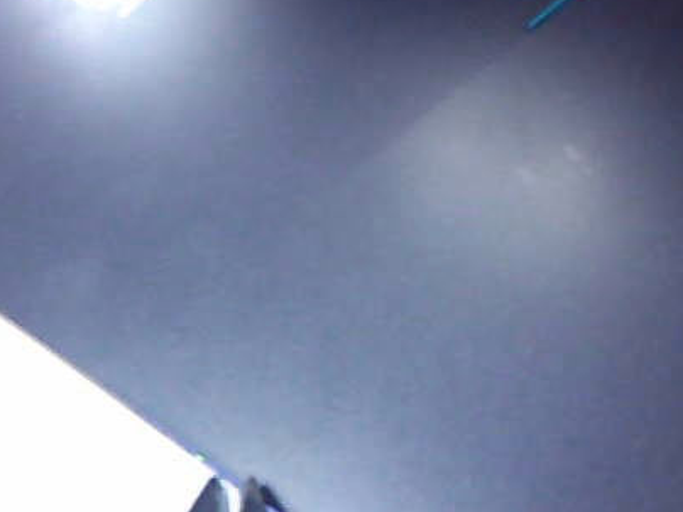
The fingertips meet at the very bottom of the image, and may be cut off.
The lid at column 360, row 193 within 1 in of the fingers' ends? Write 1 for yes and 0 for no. 0
